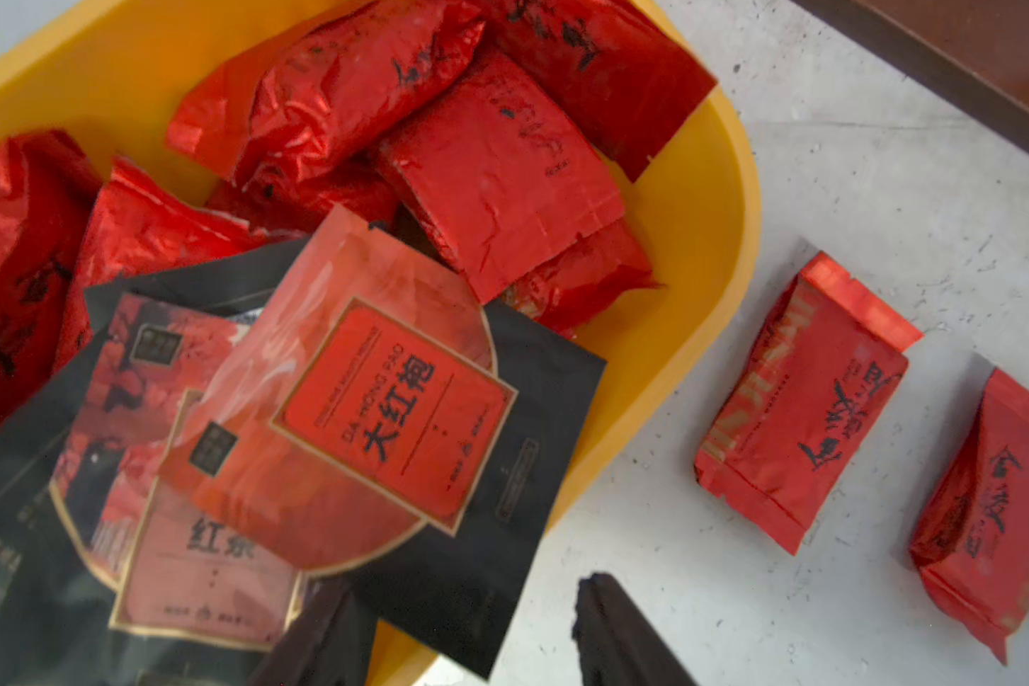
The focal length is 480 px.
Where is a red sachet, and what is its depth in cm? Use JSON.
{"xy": [815, 389], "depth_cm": 19.2}
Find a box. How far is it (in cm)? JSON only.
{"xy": [102, 73], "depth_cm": 12.1}
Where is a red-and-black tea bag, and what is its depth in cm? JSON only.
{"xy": [622, 77], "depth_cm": 14.5}
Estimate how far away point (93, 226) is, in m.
0.123
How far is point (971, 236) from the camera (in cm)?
23.0
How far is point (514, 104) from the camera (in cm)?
14.4
